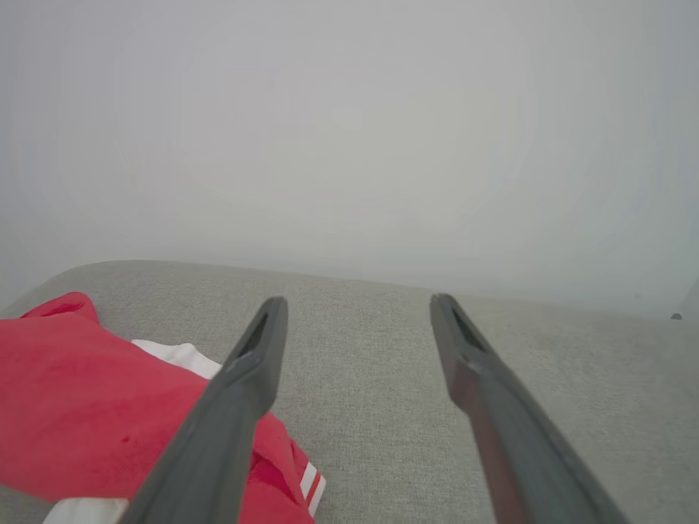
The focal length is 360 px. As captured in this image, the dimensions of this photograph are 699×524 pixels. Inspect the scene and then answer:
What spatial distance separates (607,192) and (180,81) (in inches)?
25.52

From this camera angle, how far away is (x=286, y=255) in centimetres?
59.2

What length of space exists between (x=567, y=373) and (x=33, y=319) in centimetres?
45.7

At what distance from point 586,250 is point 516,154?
0.746 ft

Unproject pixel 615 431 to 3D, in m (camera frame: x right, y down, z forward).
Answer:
(0.216, 0.139, 0.283)

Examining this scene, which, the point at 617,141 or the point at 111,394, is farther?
the point at 617,141

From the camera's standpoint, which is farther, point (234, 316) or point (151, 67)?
point (151, 67)

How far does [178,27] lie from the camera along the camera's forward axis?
43.2cm

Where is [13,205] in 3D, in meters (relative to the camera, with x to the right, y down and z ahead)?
(-0.514, -0.086, 0.547)

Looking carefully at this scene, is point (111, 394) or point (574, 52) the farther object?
point (574, 52)

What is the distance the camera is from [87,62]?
44.9 centimetres

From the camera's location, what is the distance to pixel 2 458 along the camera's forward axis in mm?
199

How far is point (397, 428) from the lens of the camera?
0.271 m

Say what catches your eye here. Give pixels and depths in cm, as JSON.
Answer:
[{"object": "garment", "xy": [42, 408], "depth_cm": 20.7}]

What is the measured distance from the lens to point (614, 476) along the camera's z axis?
250 mm

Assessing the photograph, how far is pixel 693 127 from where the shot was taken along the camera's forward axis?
504 mm

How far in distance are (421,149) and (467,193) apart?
0.102 m

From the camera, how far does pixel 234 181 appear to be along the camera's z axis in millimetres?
532
